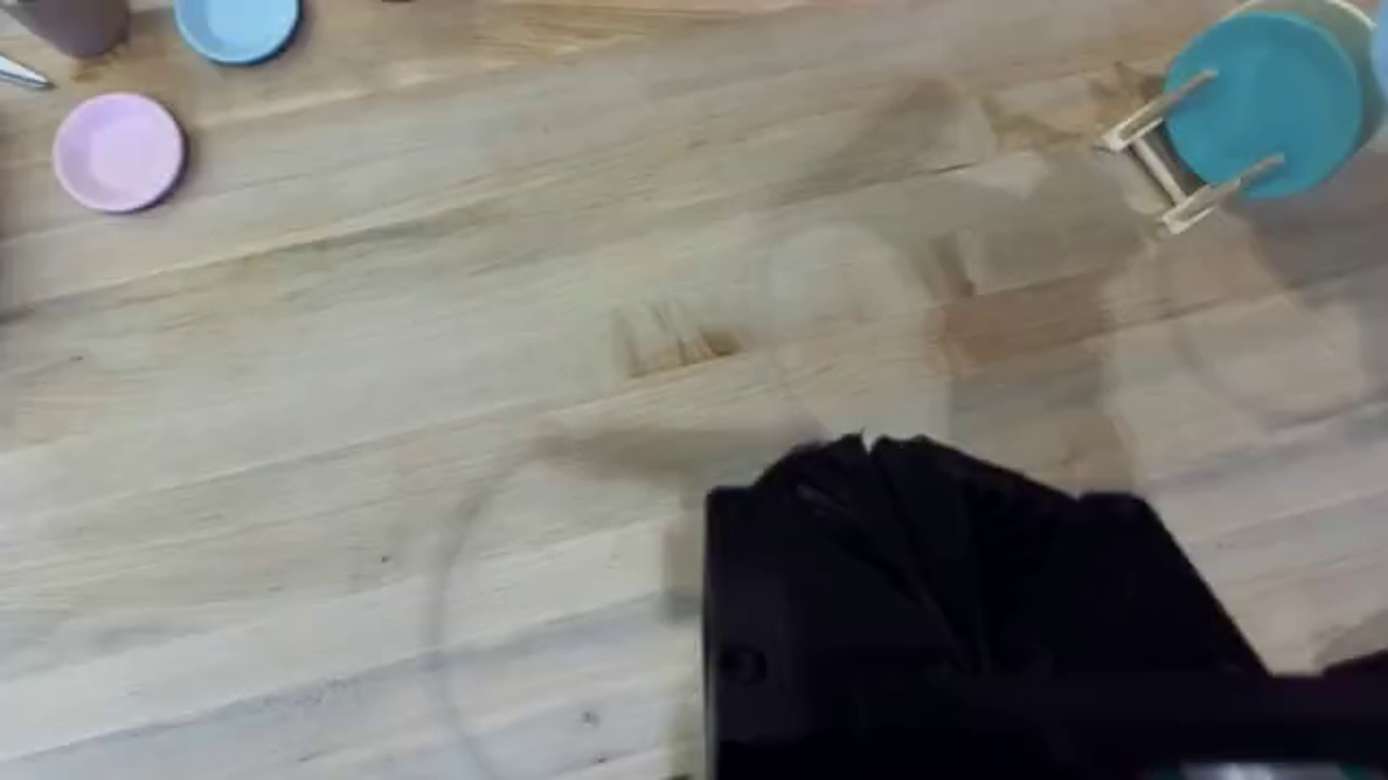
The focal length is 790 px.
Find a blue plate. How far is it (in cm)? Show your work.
Location: (239, 31)
Opposite edges: (181, 32), (293, 32)
Size in the image = 293 - 181 = 112 px
Actual size: about 7.4 cm
Distance = focal length * actual size / size in the image = 790 * 7.4 / 112 = 52.2 cm
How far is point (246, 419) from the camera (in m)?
0.51
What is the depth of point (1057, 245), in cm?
53.8
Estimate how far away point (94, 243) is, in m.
0.51
